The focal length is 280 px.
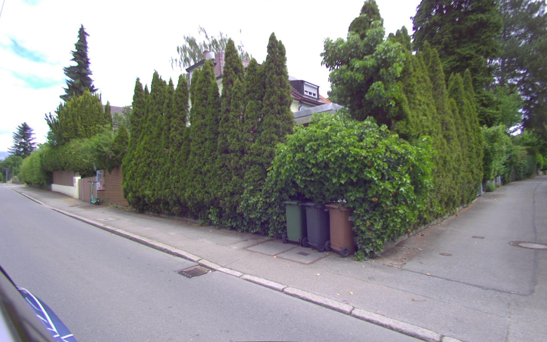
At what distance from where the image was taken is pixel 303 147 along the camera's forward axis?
542 centimetres

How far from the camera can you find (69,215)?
11.2m

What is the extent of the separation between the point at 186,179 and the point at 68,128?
14373 millimetres

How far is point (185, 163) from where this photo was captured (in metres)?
8.76

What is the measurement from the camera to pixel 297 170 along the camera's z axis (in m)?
5.34

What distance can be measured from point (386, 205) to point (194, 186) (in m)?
5.40

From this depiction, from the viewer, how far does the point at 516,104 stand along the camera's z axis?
21379mm

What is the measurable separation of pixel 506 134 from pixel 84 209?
20989 mm

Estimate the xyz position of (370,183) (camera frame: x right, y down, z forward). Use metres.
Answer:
(1.73, 0.22, 4.86)

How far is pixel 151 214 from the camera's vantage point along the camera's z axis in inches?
423

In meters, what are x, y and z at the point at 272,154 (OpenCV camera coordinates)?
(0.08, -0.34, 6.48)

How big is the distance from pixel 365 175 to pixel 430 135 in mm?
1634

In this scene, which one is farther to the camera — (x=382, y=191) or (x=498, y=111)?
(x=498, y=111)

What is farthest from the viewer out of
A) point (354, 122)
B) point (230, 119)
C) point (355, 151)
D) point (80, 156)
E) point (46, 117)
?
point (46, 117)

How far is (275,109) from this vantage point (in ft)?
21.8

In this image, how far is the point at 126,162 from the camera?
441 inches

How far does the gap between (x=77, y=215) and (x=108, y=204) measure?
3.03m

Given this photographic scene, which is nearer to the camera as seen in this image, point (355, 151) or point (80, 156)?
point (355, 151)

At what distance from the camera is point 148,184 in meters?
10.1

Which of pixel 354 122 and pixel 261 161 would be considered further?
pixel 261 161

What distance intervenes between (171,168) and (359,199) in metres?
6.37

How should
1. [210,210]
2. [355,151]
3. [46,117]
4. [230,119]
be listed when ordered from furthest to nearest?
[46,117] → [210,210] → [230,119] → [355,151]

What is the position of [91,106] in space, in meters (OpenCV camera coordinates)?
(-11.79, -4.12, 18.88)
